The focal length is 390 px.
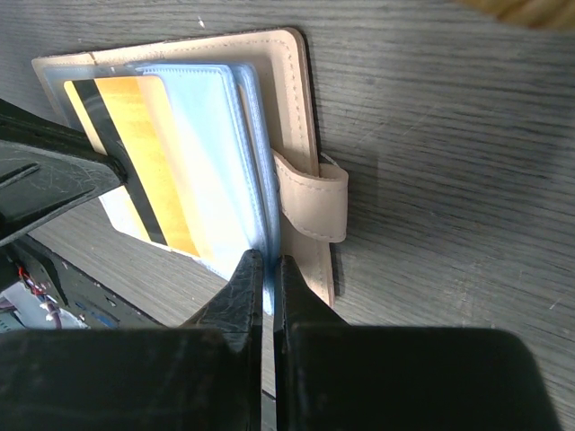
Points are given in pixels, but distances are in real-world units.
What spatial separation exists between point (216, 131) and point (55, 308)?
0.494 metres

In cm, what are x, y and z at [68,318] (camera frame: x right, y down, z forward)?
(-27.0, 12.7, 47.0)

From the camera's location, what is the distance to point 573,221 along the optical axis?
91 mm

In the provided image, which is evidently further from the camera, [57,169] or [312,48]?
[57,169]

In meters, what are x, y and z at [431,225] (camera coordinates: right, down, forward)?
(0.042, 0.003, 0.114)

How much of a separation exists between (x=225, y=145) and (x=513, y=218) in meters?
0.086

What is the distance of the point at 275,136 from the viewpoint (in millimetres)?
123

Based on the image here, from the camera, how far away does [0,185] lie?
0.170 metres

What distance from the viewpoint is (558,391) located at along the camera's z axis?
0.389 ft

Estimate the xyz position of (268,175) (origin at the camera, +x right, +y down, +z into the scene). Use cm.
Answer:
(-0.6, -1.3, 12.6)

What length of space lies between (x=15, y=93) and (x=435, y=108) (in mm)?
252

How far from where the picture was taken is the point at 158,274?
0.251 m

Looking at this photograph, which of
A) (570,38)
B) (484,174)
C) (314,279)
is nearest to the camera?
(570,38)

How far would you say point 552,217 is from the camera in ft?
0.308

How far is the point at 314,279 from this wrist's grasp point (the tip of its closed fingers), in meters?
0.018

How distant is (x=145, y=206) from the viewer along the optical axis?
0.605 ft

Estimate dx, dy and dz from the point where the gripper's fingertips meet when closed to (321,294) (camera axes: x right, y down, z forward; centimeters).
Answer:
(1.9, 1.3, 0.2)

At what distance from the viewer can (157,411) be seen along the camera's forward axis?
30 millimetres

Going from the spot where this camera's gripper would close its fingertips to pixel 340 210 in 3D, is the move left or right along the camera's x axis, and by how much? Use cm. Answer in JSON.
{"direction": "right", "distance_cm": 2.3}

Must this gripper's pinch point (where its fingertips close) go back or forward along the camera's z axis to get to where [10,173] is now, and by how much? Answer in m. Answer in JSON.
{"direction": "forward", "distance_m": 0.021}

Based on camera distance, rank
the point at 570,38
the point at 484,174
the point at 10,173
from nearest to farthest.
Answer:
the point at 570,38
the point at 484,174
the point at 10,173

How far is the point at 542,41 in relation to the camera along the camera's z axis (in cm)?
7.8

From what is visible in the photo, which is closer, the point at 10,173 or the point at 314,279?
the point at 314,279

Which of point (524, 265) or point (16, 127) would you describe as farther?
point (16, 127)

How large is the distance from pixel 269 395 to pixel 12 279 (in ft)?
1.538

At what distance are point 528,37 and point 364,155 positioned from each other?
0.159ft

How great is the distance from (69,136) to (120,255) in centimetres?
11.7
